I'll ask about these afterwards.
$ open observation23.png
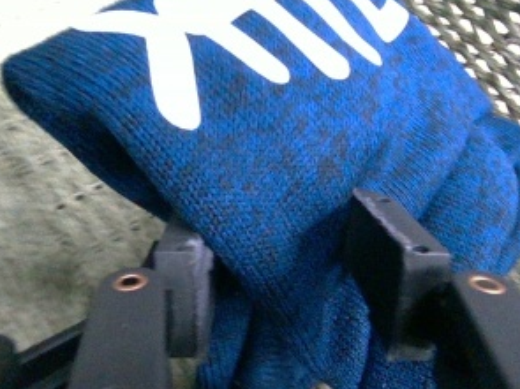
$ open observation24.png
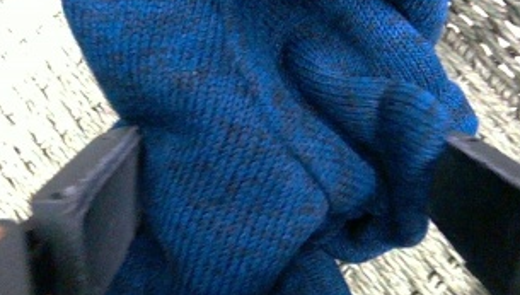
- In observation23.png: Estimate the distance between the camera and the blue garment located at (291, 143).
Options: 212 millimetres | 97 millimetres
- 97 millimetres
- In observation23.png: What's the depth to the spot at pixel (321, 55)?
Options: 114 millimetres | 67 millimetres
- 114 millimetres
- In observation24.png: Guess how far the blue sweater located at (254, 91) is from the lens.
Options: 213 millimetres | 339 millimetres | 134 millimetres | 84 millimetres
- 84 millimetres
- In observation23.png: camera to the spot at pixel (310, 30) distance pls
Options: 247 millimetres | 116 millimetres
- 116 millimetres
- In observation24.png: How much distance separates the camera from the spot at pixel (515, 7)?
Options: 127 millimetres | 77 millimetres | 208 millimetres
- 127 millimetres
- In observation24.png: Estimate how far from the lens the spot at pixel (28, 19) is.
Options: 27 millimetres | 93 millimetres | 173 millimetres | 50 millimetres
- 173 millimetres
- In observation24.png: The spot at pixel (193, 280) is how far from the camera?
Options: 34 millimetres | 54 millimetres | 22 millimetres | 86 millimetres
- 86 millimetres
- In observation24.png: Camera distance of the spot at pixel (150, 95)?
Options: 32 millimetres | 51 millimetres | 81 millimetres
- 81 millimetres
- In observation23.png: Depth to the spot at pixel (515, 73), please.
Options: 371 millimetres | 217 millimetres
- 217 millimetres
